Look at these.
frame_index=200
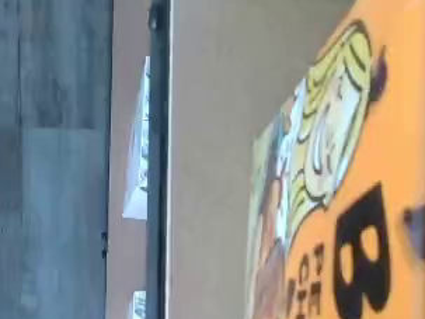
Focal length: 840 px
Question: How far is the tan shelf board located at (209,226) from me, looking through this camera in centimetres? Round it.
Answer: 26 cm

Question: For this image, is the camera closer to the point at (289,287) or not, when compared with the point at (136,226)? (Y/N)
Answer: Y

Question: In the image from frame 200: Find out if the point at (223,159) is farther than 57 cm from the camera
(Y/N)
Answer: N

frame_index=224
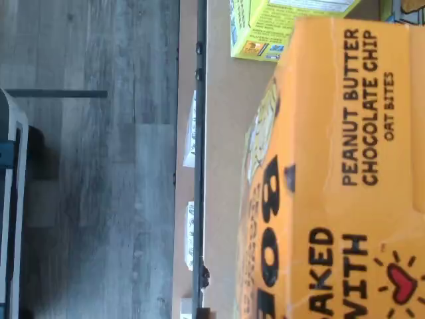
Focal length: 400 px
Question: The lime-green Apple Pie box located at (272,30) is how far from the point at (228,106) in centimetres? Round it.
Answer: 6 cm

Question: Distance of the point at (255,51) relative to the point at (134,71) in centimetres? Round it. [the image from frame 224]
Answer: 80 cm

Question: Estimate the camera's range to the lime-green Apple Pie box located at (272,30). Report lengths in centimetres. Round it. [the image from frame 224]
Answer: 23 cm

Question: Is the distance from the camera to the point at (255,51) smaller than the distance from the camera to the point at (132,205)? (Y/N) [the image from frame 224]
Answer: Y

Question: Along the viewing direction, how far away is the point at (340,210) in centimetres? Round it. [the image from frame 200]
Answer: 15 cm

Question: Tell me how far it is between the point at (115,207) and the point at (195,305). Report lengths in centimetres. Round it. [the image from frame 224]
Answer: 71 cm

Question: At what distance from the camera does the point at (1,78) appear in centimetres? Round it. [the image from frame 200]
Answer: 100 cm

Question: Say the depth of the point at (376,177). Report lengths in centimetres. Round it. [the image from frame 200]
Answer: 13 cm

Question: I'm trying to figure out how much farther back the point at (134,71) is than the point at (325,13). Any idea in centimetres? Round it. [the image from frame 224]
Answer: 79 cm

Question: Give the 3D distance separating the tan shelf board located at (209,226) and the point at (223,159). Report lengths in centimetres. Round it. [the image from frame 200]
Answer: 2 cm

